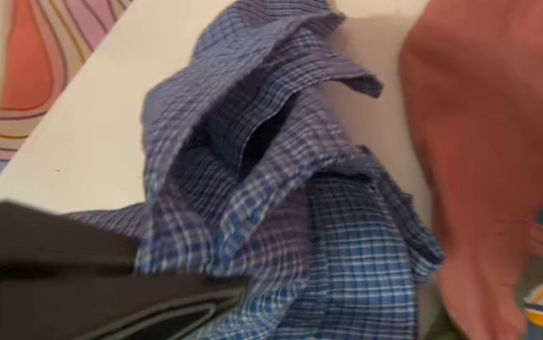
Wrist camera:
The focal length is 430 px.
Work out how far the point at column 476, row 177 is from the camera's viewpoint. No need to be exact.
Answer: 11 in.
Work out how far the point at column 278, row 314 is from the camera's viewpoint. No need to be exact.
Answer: 8 in.
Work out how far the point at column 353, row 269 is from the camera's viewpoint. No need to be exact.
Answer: 9 in.
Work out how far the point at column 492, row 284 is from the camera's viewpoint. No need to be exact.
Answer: 10 in.
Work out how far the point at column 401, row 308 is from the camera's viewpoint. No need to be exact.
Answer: 9 in.
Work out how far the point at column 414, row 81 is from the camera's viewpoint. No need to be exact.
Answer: 13 in.
